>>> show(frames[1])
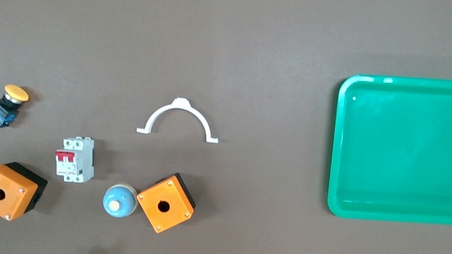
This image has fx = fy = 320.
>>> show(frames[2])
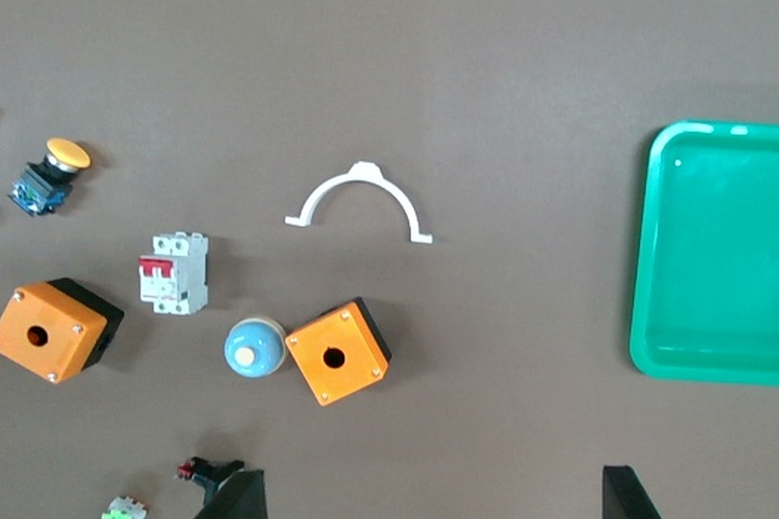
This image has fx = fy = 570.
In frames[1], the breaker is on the left.
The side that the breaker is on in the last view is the left.
